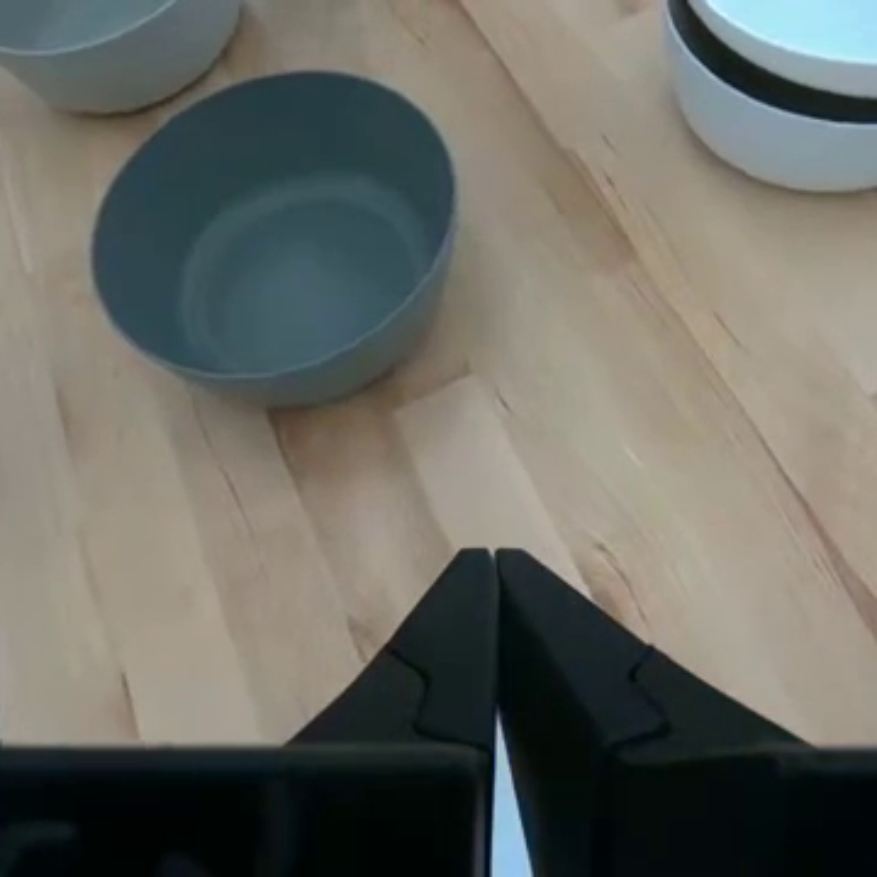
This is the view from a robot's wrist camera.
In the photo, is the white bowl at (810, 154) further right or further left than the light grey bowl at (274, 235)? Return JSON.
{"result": "right"}
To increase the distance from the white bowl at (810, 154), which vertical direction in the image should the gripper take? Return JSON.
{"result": "down"}
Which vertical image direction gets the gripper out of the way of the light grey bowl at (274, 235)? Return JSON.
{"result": "down"}
